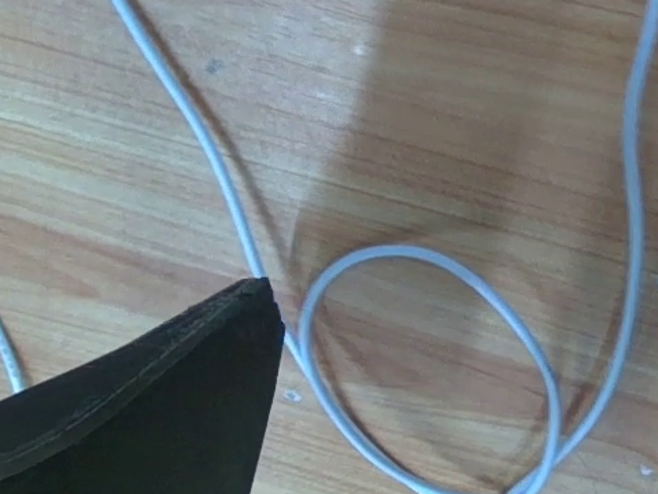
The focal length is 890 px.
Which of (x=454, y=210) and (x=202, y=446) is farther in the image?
(x=454, y=210)

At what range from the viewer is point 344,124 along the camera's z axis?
0.149m

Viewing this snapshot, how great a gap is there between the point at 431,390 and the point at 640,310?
0.043 m

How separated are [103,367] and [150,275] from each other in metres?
0.066

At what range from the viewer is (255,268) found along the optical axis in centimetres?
16.6

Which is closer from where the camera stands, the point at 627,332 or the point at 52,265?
the point at 627,332

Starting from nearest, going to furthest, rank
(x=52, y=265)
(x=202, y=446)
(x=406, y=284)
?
(x=202, y=446), (x=406, y=284), (x=52, y=265)

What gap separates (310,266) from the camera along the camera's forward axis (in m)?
0.163

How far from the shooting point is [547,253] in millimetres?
148

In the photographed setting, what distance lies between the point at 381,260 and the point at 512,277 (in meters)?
0.023

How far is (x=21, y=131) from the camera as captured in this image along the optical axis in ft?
0.551

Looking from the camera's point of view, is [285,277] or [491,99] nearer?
[491,99]

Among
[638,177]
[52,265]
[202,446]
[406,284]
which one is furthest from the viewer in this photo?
[52,265]

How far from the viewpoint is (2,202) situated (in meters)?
0.176

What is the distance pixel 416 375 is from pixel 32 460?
0.095m

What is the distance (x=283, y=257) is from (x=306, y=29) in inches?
1.66

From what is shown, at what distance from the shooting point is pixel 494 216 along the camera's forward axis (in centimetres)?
14.8

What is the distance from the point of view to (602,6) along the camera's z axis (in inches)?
4.99

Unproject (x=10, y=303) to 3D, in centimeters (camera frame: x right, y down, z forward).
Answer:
(-6.0, 1.1, 18.7)

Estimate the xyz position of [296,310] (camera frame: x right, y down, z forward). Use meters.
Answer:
(-0.005, 0.012, 0.168)

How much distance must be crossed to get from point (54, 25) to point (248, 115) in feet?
0.116

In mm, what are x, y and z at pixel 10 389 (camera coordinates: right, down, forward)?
(-63, 28, 197)

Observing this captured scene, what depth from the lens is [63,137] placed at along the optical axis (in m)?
0.166
